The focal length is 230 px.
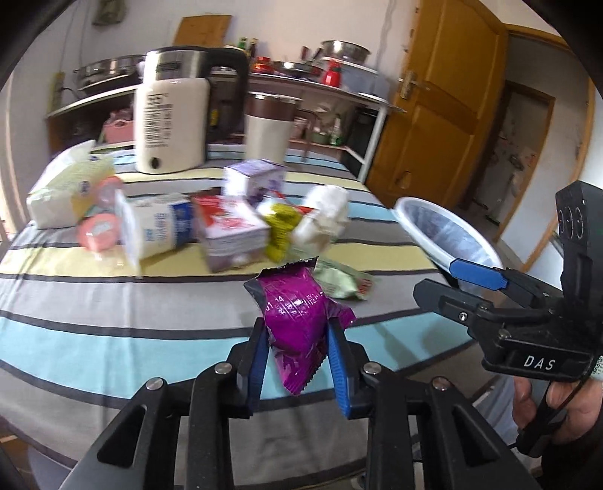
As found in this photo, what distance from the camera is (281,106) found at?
0.993ft

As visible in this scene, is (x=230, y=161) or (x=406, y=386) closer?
(x=406, y=386)

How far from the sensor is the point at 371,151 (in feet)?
3.296

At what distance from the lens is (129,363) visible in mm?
109

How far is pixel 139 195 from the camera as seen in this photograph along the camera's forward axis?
10.06 inches

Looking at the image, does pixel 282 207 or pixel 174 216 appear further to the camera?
pixel 282 207

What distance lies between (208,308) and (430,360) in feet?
0.596

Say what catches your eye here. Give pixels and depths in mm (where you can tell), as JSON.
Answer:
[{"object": "purple snack wrapper", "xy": [297, 313], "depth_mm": 104}, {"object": "purple box", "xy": [252, 181], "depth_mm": 231}, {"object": "milk carton", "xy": [150, 230], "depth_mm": 154}, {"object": "striped tablecloth", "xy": [112, 301], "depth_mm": 138}, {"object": "tissue pack", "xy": [63, 192]}]

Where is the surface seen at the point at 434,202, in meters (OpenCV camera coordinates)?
(0.962, -0.432, 1.403)

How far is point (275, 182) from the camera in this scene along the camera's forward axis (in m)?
0.269

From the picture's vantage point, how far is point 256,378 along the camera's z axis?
80 mm

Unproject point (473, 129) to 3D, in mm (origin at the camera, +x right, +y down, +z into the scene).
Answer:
(1155, -891, 1008)

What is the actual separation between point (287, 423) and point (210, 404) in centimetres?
7.4

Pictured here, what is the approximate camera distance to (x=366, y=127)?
1149mm

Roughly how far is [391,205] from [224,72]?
4.000 ft

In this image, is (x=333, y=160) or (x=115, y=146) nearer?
(x=333, y=160)

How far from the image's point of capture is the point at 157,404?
0.174ft

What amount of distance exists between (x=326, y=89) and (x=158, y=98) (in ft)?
2.795
